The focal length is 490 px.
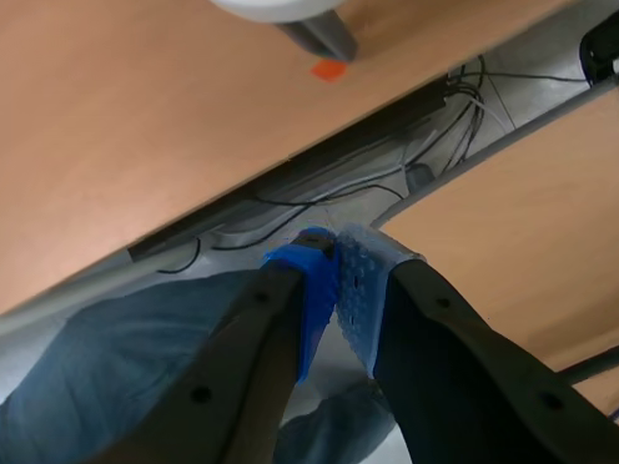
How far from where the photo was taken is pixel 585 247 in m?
0.39

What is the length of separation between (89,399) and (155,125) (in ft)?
1.82

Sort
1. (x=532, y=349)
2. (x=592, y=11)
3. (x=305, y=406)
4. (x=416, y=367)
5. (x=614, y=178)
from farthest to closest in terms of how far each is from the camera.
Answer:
(x=305, y=406), (x=592, y=11), (x=532, y=349), (x=614, y=178), (x=416, y=367)

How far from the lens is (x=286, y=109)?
43.9cm

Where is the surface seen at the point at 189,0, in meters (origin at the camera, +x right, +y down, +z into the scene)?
(-0.112, -0.215, 0.447)

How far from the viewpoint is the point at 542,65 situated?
936 mm

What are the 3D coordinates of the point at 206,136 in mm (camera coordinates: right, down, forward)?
(-98, -91, 462)

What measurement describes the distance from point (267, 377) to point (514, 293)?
366mm

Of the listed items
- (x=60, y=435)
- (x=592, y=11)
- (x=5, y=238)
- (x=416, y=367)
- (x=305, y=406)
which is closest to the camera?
(x=416, y=367)

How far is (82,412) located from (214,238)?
0.54m

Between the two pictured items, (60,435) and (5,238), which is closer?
(5,238)

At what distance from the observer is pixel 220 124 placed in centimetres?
45.7

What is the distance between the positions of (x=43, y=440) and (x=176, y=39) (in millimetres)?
704

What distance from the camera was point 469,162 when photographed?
39.8cm

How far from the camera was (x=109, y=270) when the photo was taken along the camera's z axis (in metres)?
0.84

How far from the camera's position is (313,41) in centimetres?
34.8

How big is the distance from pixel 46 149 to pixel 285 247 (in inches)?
19.32

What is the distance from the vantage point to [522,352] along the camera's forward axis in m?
0.08

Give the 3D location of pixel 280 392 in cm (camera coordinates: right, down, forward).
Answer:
(-0.6, 3.1, 9.5)

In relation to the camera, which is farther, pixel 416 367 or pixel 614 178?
pixel 614 178

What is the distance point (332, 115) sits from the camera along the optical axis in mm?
430

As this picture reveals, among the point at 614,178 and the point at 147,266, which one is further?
the point at 147,266

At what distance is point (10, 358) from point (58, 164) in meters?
1.24
